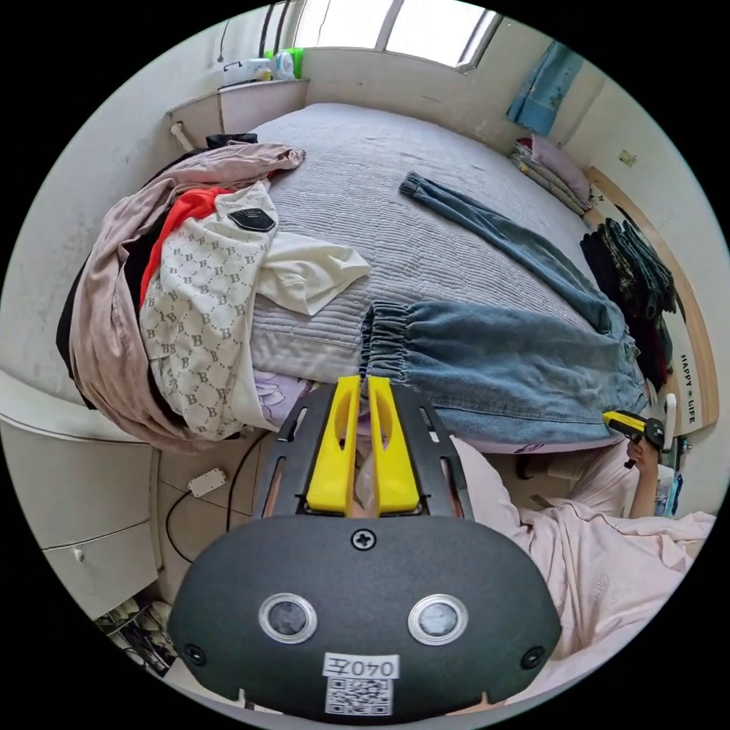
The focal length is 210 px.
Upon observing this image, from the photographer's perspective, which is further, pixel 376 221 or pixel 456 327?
pixel 376 221

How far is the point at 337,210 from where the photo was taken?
395 mm

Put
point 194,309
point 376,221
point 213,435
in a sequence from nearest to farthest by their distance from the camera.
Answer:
point 194,309 < point 213,435 < point 376,221

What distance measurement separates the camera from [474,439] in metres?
0.298

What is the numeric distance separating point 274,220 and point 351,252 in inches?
6.53

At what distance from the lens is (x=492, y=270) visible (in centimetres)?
41.0

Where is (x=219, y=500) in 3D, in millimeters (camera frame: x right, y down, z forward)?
(-677, 580, 727)

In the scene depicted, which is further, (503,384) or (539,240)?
(539,240)

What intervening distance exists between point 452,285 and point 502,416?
0.251m

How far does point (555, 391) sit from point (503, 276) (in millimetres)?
283

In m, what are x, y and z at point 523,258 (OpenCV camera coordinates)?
(0.428, -0.316, 0.450)

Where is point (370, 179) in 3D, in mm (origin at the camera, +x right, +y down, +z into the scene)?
(7, -552, 467)

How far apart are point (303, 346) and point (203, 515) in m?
1.051

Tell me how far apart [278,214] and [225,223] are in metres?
0.136

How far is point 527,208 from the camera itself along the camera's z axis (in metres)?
0.673

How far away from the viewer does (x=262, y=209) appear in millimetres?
320

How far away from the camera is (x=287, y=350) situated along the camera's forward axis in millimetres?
291

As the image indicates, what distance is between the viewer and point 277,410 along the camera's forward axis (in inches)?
10.99

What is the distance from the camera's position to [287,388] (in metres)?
0.289

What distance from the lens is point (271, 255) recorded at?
286 millimetres

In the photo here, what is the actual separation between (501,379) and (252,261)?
43.1 centimetres

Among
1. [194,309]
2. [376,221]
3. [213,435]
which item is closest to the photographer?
[194,309]

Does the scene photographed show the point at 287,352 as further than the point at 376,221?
No
